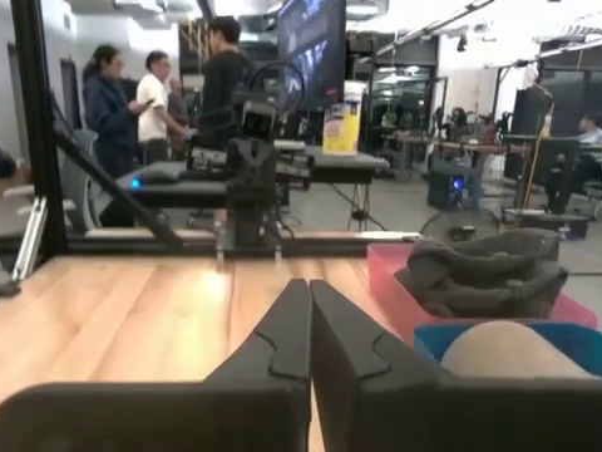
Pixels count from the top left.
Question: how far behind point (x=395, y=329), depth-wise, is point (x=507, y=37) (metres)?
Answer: Roughly 4.574 meters.

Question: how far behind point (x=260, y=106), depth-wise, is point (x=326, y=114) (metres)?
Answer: Roughly 0.611 meters.

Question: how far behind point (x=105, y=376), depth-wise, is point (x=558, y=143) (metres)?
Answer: Roughly 4.047 meters.

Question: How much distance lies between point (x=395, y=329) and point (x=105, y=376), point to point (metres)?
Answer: Roughly 0.337 meters.

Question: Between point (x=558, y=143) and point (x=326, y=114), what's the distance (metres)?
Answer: Roughly 4.196 meters.

